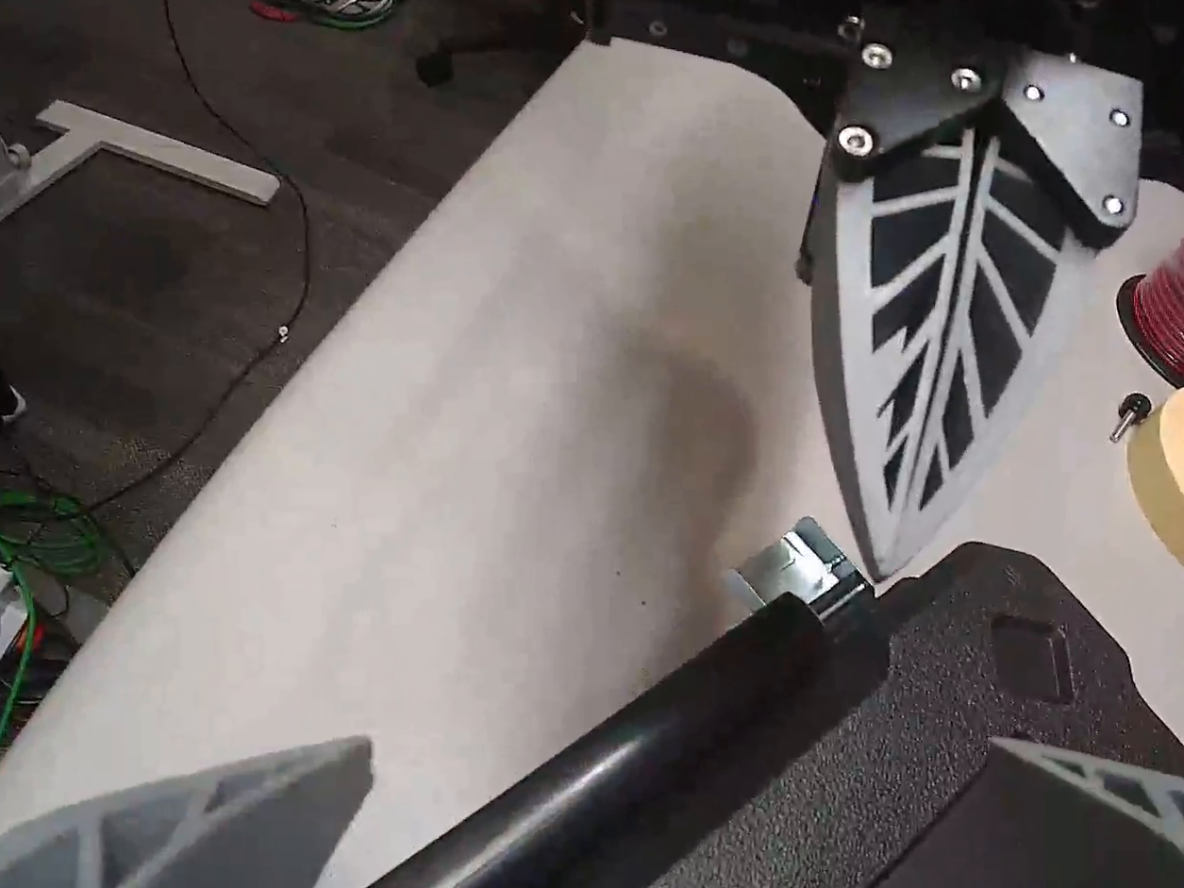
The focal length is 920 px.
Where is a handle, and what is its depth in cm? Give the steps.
Pixel: (601, 779)
Edge pixels: (558, 753), (616, 834)
Size in pixels = √((616 - 558)² + (834 - 753)²) = 100 px
Real size ≈ 1.9 cm
Distance from the camera = focal length · real size / size in pixels = 920 · 1.9 / 100 = 17.5 cm
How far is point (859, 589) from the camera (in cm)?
27.7
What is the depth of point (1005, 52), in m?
0.146
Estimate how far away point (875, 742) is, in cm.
19.5
